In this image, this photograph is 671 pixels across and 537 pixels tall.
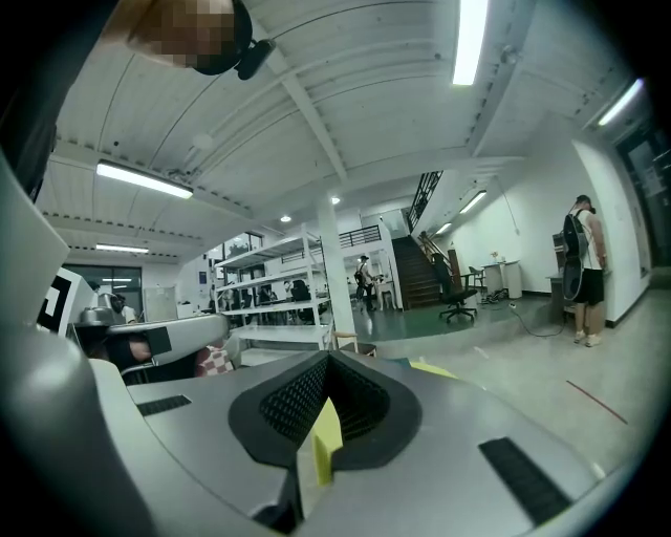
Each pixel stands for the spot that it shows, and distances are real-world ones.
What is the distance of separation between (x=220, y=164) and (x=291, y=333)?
2335 mm

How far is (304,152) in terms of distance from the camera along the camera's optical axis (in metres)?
1.636

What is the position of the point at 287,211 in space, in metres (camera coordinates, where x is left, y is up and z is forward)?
(0.772, 0.971, 2.466)

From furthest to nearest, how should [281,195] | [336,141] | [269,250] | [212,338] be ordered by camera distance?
1. [281,195]
2. [269,250]
3. [336,141]
4. [212,338]

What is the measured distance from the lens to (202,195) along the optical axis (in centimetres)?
167.9

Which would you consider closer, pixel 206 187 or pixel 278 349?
pixel 206 187

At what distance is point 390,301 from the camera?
402.7cm

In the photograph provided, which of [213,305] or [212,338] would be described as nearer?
[212,338]

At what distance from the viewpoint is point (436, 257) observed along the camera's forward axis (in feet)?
7.118

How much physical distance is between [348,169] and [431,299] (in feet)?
11.179

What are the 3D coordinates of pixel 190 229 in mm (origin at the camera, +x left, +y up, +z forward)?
(2981, 842, 2528)

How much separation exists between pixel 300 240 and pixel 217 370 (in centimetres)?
155.2

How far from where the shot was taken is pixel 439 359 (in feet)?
5.172

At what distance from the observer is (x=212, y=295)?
14.446 feet

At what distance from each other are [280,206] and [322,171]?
34.99 inches

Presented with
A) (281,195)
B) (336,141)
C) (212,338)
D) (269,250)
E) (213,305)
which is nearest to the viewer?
(212,338)

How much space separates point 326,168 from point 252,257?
167.3cm

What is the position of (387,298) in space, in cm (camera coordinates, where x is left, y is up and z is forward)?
(-142.8, -77.1, 407.1)

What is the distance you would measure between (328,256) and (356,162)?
4.597 ft

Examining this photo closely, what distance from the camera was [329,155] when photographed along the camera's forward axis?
159.3 centimetres

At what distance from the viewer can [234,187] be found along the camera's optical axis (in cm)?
190.8

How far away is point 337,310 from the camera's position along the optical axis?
2.080 meters

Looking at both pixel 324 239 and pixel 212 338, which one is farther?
pixel 324 239
